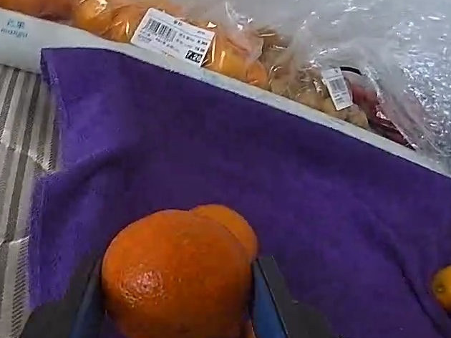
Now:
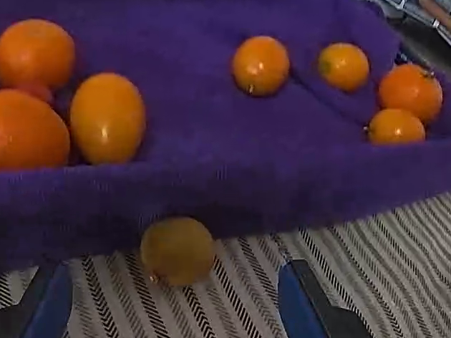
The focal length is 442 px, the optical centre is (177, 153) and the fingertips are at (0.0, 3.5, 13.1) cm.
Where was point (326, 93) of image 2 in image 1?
[433, 310]
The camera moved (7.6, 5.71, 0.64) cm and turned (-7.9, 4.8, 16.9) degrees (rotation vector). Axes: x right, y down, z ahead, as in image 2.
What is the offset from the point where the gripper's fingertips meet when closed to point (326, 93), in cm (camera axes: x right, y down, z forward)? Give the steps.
Match in image 1: (433, 310)
Lens distortion: too large to triangulate
Depth ~ 26.2 cm
Right of the camera ~ 9.3 cm
Down from the camera ~ -3.7 cm
From the fingertips = (right, down, depth) - fingertips = (9.3, -3.7, 26.2) - (0.0, 3.5, 13.1) = (9.3, -7.2, 13.1) cm
Would closing now pinch that exact spot? no
